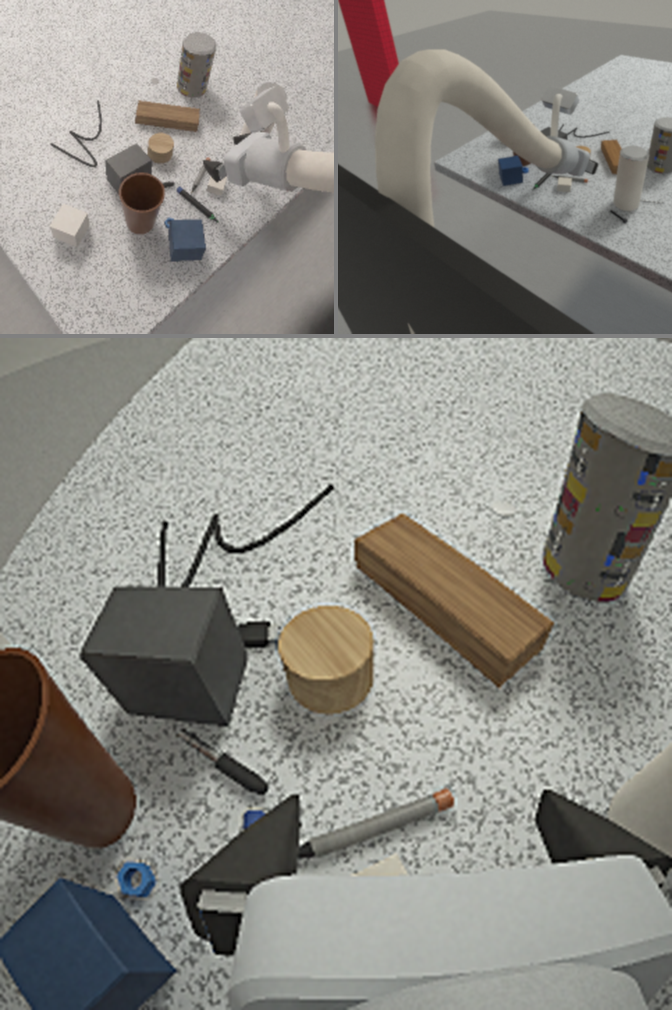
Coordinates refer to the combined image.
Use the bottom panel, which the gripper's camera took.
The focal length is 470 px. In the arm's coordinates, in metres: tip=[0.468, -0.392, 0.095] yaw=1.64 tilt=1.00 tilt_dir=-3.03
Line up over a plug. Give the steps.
Plug: pixel (226, 764)
Going straight down, the gripper lands at: (409, 855)
Gap right in the picture ~ -0.087 m
Gap up in the picture ~ 0.042 m
Picture right, in the arm's axes = (cos(yaw), sin(yaw)) = (cos(1.64), sin(1.64)) = (-0.069, 0.998)
Picture up, in the arm's axes = (-sin(yaw), cos(yaw)) = (-0.998, -0.069)
Move = gap right * picture right + gap up * picture up = -0.087 * (-0.069, 0.998) + 0.042 * (-0.998, -0.069) = (-0.036, -0.090) m
Goal = tip + move = (0.468, -0.392) + (-0.036, -0.090) = (0.432, -0.482) m
Distance to move = sqrt((-0.036)**2 + (-0.090)**2) = 0.097 m
Lined up before moving (within 0.02 m)? 0.097 >= 0.02, so no
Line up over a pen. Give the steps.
Pen: pixel (376, 825)
Going straight down, the gripper lands at: (409, 855)
Gap right in the picture ~ -0.015 m
Gap up in the picture ~ 0.012 m
Picture right, in the arm's axes = (cos(yaw), sin(yaw)) = (cos(1.64), sin(1.64)) = (-0.069, 0.998)
Picture up, in the arm's axes = (-sin(yaw), cos(yaw)) = (-0.998, -0.069)
Move = gap right * picture right + gap up * picture up = -0.015 * (-0.069, 0.998) + 0.012 * (-0.998, -0.069) = (-0.011, -0.016) m
Goal = tip + move = (0.468, -0.392) + (-0.011, -0.016) = (0.457, -0.408) m
Distance to move = sqrt((-0.011)**2 + (-0.016)**2) = 0.019 m
Lined up before moving (within 0.02 m)? 0.019 < 0.02, so yes
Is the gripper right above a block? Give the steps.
Block: pixel (169, 654)
Going straight down, the gripper lands at: (409, 855)
Gap right in the picture ~ -0.104 m
Gap up in the picture ~ 0.072 m
Picture right, in the arm's axes = (cos(yaw), sin(yaw)) = (cos(1.64), sin(1.64)) = (-0.069, 0.998)
Picture up, in the arm's axes = (-sin(yaw), cos(yaw)) = (-0.998, -0.069)
Move = gap right * picture right + gap up * picture up = -0.104 * (-0.069, 0.998) + 0.072 * (-0.998, -0.069) = (-0.065, -0.109) m
Goal = tip + move = (0.468, -0.392) + (-0.065, -0.109) = (0.403, -0.501) m
Distance to move = sqrt((-0.065)**2 + (-0.109)**2) = 0.127 m
Lined up (within 0.02 m)? 0.127 >= 0.02, so no
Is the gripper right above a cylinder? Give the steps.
Cylinder: pixel (329, 659)
Going straight down, the gripper lands at: (409, 855)
Gap right in the picture ~ -0.035 m
Gap up in the picture ~ 0.087 m
Picture right, in the arm's axes = (cos(yaw), sin(yaw)) = (cos(1.64), sin(1.64)) = (-0.069, 0.998)
Picture up, in the arm's axes = (-sin(yaw), cos(yaw)) = (-0.998, -0.069)
Move = gap right * picture right + gap up * picture up = -0.035 * (-0.069, 0.998) + 0.087 * (-0.998, -0.069) = (-0.084, -0.041) m
Goal = tip + move = (0.468, -0.392) + (-0.084, -0.041) = (0.384, -0.433) m
Distance to move = sqrt((-0.084)**2 + (-0.041)**2) = 0.093 m
Lined up (within 0.02 m)? 0.093 >= 0.02, so no
